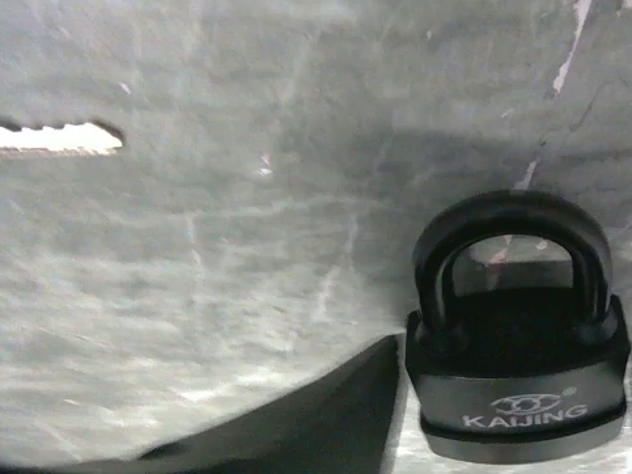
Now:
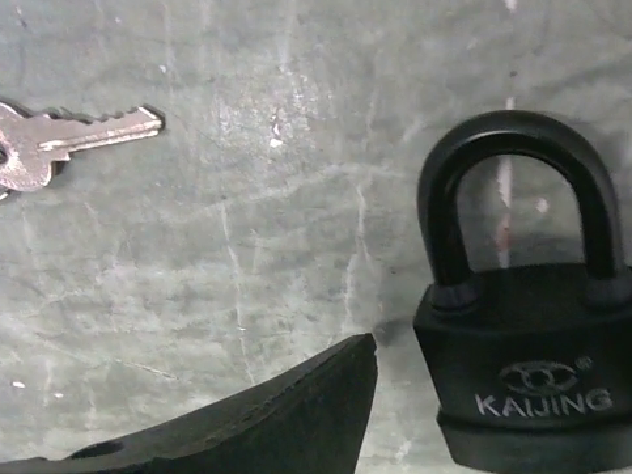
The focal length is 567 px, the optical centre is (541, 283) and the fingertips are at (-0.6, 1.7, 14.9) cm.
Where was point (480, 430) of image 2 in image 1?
[463, 436]
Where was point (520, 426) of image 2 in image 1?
[501, 432]
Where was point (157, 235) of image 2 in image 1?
[103, 233]
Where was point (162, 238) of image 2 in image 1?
[110, 237]
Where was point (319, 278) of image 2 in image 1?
[295, 280]
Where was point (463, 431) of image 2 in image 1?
[447, 437]
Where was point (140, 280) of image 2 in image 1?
[77, 268]
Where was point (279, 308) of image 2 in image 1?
[245, 300]
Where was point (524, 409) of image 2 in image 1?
[509, 423]
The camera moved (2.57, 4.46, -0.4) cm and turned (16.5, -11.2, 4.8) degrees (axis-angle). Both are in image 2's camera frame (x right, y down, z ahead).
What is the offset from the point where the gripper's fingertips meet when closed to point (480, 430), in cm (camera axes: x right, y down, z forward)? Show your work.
In image 1: (463, 436)
Lens distortion: small
With the camera's turn undone = (463, 436) rotated by (-16.5, 11.2, -4.8) degrees = (594, 633)
Shift in y = 633 - 430 = 203 px
Pixels from centre = 633 - 283 = 350 px
Depth = (focal length * move down - pixels from centre * move ahead) / shift = (567 * 4.46 - 350 * (-0.4)) / 203 = (2528.82 - (-140)) / 203 = 2668.82 / 203 = 13.1 cm
Right of the camera = (x - centre x) * depth / focal length = (480 - 541) * 13.1 / 567 = -1.4 cm
Down from the camera = (y - centre y) * depth / focal length = (430 - 283) * 13.1 / 567 = 3.4 cm
Offset = (right, down, depth) - fingertips = (-1.4, 3.4, 13.1) - (-0.6, 1.7, 14.9) = (-0.8, 1.7, -1.8) cm
Between the fingers? yes
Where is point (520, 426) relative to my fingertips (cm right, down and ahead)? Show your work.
In image 1: (501, 432)
Lens distortion: small
With the camera's turn undone = (501, 432) rotated by (-16.5, 11.2, -4.8) degrees = (637, 628)
Shift in y = 628 - 426 = 202 px
Pixels from centre = 628 - 283 = 345 px
Depth = (focal length * move down - pixels from centre * move ahead) / shift = (567 * 4.46 - 345 * (-0.4)) / 202 = (2528.82 - (-138)) / 202 = 2666.82 / 202 = 13.2 cm
Right of the camera = (x - centre x) * depth / focal length = (520 - 541) * 13.2 / 567 = -0.5 cm
Down from the camera = (y - centre y) * depth / focal length = (426 - 283) * 13.2 / 567 = 3.3 cm
Offset = (right, down, depth) - fingertips = (-0.5, 3.3, 13.2) - (-0.6, 1.7, 14.9) = (0.1, 1.6, -1.7) cm
Between the fingers? yes
